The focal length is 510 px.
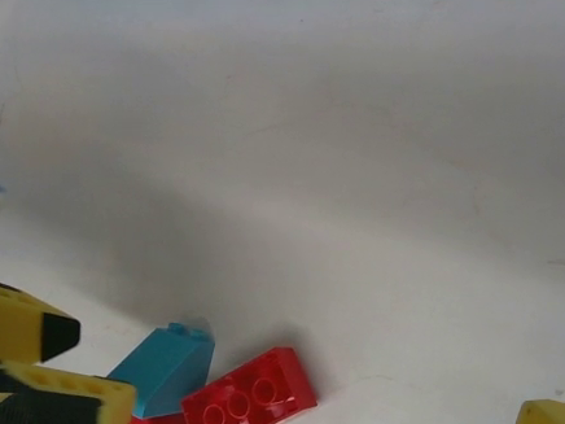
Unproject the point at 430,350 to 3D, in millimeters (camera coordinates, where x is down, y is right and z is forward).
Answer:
(63, 67, 231)

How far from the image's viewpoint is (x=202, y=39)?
1.116 ft

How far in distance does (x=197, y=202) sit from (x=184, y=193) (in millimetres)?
12

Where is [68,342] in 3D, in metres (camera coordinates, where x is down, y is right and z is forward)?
(0.069, -0.113, 0.260)

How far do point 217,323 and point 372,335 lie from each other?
9.0 cm

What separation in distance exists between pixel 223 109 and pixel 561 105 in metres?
0.18

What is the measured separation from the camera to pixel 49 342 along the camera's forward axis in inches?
9.95

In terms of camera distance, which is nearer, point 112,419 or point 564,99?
point 112,419

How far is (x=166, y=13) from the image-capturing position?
362 mm

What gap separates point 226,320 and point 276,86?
0.14 m

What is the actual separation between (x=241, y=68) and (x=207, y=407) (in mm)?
200

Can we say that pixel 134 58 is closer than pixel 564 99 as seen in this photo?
No

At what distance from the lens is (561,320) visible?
0.691 feet

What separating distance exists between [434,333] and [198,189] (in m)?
0.16

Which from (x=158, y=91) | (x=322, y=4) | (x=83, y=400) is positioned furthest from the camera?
(x=158, y=91)

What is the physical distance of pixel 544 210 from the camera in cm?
22.4

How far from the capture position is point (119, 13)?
38.6 centimetres

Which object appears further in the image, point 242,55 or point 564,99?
point 242,55

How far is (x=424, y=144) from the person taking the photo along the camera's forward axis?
255 mm

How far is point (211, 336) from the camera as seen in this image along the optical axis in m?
0.28

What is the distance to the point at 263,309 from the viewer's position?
0.27 meters

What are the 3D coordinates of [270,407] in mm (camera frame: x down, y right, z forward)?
(94, -6, 240)

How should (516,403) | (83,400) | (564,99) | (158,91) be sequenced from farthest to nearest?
(158,91), (564,99), (516,403), (83,400)
